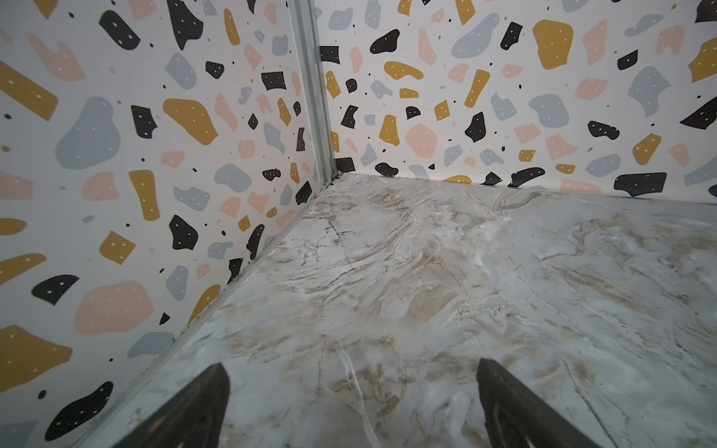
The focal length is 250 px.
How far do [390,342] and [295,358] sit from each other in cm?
8.5

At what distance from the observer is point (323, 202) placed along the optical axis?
1.442ft

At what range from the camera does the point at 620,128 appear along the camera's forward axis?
36.3cm

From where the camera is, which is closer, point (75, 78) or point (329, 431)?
point (329, 431)

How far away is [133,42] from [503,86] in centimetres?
46.6

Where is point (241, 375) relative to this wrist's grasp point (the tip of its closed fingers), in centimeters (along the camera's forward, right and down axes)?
(12.4, -9.6, 6.2)

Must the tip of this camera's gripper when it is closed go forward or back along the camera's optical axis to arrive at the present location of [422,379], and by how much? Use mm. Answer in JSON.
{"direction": "forward", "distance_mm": 107}

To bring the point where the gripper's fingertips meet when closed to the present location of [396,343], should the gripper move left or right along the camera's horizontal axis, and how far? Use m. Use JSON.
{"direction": "right", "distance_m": 0.039}

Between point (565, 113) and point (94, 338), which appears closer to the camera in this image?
point (94, 338)

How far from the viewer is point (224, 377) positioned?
0.092 m

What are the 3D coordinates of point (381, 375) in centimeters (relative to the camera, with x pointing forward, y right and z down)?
(20.7, 2.2, 10.7)

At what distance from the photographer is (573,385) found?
188mm

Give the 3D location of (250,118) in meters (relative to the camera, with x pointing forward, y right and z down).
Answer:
(0.375, -0.154, -0.163)

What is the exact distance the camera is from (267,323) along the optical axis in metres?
0.257

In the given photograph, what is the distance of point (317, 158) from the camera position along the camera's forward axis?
0.537 metres

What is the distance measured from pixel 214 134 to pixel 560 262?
0.441 metres

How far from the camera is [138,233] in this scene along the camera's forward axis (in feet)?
0.860

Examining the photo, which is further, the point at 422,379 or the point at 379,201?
the point at 379,201

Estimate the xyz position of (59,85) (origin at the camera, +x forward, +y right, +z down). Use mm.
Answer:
(203, -236, -113)

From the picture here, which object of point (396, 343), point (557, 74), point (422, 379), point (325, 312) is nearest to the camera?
point (422, 379)

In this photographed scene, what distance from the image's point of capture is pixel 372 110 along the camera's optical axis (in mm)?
476

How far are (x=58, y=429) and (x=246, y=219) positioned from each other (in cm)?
26.7

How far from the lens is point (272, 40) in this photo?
1.279 ft

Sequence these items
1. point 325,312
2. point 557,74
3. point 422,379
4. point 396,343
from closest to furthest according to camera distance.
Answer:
point 422,379 → point 396,343 → point 325,312 → point 557,74

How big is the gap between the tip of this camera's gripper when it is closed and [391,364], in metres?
0.133

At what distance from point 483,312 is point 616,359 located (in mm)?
97

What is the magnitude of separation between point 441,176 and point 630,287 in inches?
12.14
